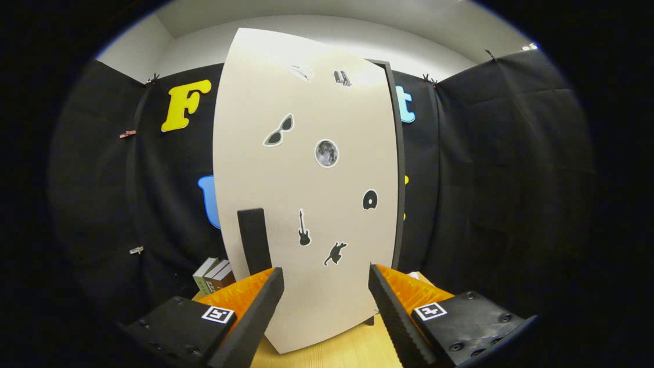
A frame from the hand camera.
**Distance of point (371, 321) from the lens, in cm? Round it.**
49 centimetres.

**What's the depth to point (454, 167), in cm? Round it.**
109 centimetres.

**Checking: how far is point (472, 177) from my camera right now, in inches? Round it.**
37 inches.

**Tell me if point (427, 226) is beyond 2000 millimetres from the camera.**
No.

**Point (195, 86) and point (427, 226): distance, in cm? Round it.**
178 centimetres.

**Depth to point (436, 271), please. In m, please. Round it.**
1.21 metres.

